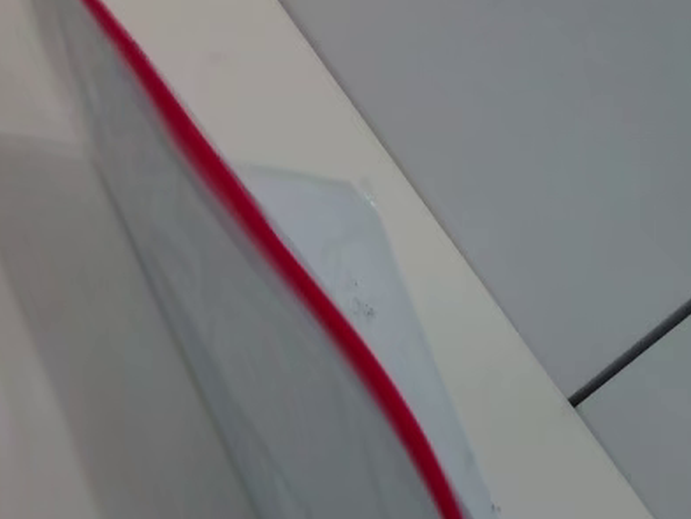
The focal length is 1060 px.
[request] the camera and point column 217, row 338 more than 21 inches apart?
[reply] Nope
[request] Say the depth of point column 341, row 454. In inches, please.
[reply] 12.9 inches
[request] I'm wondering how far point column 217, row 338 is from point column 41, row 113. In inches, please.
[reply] 4.2 inches
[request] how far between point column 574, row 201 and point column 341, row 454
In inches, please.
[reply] 5.7 inches
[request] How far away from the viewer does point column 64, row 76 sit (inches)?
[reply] 15.5 inches
